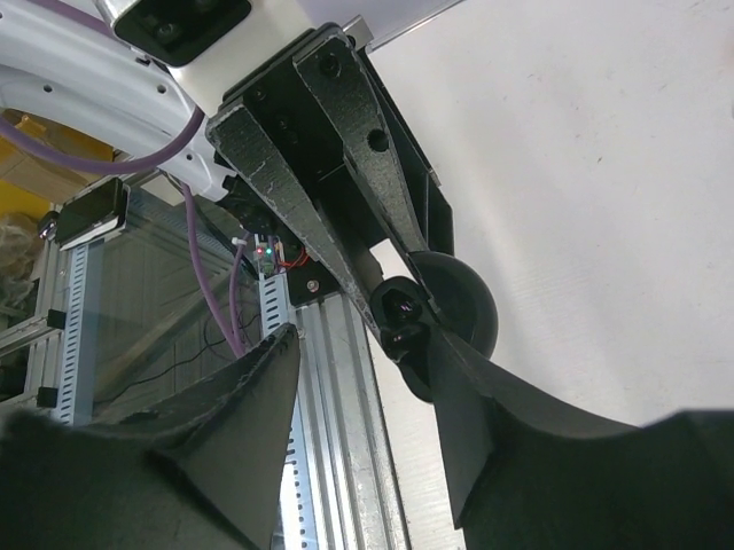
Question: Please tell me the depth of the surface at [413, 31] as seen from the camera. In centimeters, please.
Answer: 58.5cm

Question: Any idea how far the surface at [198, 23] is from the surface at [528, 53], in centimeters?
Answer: 44.5cm

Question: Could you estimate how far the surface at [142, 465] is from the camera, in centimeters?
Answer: 4.7cm

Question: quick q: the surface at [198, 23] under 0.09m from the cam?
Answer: No

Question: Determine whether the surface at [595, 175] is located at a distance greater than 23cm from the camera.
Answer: Yes

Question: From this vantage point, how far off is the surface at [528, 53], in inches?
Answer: 19.6in

